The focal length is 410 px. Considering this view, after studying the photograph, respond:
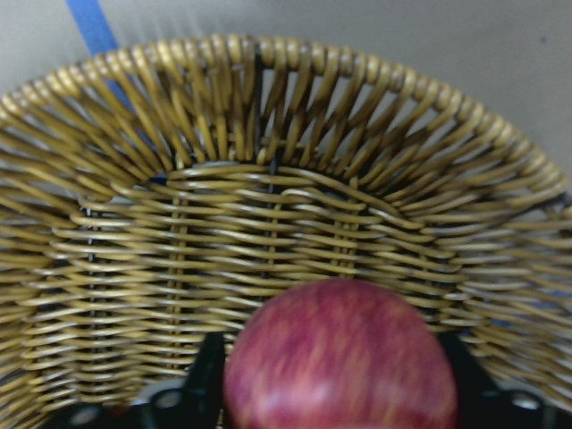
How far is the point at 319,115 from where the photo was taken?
0.126 m

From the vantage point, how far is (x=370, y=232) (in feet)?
0.496

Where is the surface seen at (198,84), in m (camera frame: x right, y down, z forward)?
(-0.024, -0.035, 0.110)

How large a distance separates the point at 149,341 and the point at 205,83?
0.106 metres

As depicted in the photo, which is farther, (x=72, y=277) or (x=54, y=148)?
(x=72, y=277)

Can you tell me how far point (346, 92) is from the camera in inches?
4.53

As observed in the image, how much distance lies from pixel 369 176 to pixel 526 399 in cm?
7.9

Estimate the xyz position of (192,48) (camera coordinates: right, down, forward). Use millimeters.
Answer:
(-24, -40, 100)

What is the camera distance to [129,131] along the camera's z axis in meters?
0.126

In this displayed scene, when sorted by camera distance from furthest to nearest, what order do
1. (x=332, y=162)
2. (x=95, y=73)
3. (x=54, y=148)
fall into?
(x=332, y=162)
(x=54, y=148)
(x=95, y=73)

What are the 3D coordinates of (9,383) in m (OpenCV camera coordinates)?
(-0.103, 0.062, 0.150)

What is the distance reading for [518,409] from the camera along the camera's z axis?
4.04 inches

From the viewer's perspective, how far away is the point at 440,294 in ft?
0.520

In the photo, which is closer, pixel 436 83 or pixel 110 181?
pixel 436 83

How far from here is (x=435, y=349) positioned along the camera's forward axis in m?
0.117

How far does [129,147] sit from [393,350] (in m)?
0.100

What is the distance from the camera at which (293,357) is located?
109 millimetres

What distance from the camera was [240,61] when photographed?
105 millimetres

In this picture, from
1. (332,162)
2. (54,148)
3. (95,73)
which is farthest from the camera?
(332,162)

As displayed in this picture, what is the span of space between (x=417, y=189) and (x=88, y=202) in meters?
0.114

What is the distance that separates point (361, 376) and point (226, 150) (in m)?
0.083

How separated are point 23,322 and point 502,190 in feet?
0.569

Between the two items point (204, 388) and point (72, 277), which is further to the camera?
point (72, 277)
